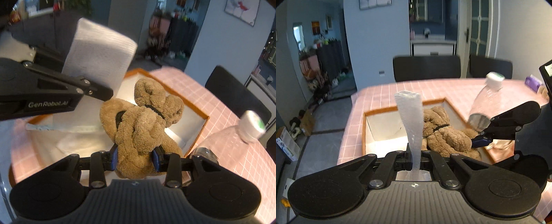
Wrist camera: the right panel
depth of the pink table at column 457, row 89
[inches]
The pink table at column 457, row 89 lies at roughly 24.3 inches from the camera.
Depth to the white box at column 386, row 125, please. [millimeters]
The white box at column 386, row 125 lies at roughly 335 millimeters from the camera.
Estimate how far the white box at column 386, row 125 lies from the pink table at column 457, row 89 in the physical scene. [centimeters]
The white box at column 386, row 125 lies at a distance from the pink table at column 457, row 89 of about 43.1 centimeters.
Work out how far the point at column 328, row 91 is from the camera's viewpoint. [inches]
From the viewpoint of this photo, the point at column 328, row 91 is 85.6 inches away.
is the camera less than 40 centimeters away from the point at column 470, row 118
Yes
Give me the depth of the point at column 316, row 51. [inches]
Seen from the camera, the point at column 316, row 51 lies at a depth of 74.2 inches.
